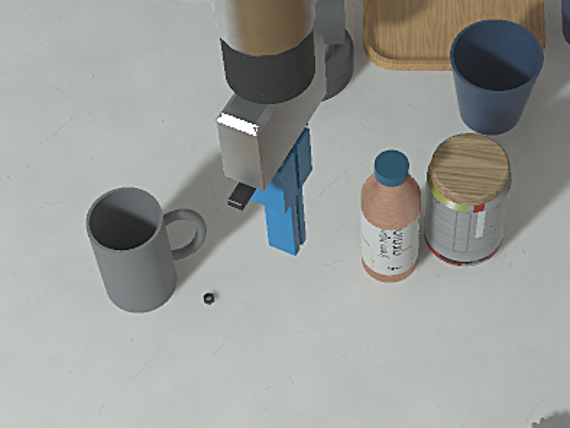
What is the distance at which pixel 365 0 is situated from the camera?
1.52 meters

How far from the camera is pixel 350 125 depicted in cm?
145.7

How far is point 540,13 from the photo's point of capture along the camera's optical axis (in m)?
1.50

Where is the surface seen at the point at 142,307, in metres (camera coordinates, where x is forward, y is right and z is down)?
(1.349, -0.133, 0.087)

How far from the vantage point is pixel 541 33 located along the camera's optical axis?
1.49 metres

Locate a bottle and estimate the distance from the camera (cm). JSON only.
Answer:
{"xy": [389, 219], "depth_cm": 126.4}

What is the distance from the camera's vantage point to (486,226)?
1303mm

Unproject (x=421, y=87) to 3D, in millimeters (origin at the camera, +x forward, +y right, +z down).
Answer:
(1477, 140, -130)

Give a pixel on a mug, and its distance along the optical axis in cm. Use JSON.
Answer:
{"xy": [142, 266], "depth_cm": 128.8}

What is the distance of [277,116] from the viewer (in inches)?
33.08

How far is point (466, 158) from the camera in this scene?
1282 millimetres

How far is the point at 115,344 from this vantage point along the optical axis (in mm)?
1343
